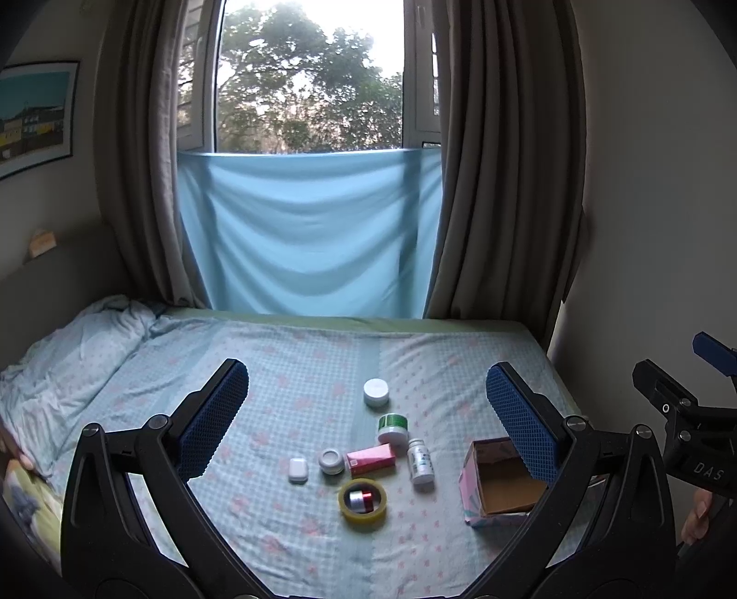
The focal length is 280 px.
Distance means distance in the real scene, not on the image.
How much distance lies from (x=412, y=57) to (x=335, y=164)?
56.6 centimetres

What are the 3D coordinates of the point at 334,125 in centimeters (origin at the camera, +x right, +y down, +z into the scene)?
(-14.0, -64.5, 103.0)

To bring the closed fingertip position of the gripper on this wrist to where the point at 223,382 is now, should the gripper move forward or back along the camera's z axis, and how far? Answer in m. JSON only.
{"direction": "back", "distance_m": 0.038}

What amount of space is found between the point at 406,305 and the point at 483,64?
105.3 centimetres

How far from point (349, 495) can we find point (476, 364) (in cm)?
56.3

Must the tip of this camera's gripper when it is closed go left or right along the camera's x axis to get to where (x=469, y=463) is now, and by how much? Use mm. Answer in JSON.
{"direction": "right", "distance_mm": 206}

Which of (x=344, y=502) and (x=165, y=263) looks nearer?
(x=344, y=502)

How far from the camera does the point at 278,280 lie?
128.5 cm

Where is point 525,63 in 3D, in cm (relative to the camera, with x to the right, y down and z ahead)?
(54.6, -76.3, 64.7)

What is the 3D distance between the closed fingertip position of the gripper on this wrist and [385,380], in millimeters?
705

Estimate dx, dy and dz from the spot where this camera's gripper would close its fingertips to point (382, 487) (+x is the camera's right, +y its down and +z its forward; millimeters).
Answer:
(29, 402, 359)

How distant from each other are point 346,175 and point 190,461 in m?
1.12

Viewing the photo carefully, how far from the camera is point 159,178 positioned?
83.9 cm

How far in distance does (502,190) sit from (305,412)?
938mm

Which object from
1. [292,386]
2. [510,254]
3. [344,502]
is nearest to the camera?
[344,502]

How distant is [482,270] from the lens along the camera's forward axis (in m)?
1.01

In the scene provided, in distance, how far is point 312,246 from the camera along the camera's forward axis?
1208 mm

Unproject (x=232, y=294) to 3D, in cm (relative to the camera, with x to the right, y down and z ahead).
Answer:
(-69.2, 5.9, 132.8)

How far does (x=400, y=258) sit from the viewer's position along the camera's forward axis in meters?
1.22

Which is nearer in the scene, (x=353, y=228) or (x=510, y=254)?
(x=510, y=254)

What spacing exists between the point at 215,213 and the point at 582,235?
153.9 centimetres

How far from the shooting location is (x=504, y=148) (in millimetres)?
811

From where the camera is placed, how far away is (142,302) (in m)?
1.01

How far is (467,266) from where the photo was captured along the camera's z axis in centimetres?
99.5

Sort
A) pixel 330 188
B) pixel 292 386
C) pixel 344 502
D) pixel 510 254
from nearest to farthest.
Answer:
pixel 344 502 < pixel 292 386 < pixel 510 254 < pixel 330 188

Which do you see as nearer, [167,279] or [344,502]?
[344,502]

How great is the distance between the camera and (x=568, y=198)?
2.692ft
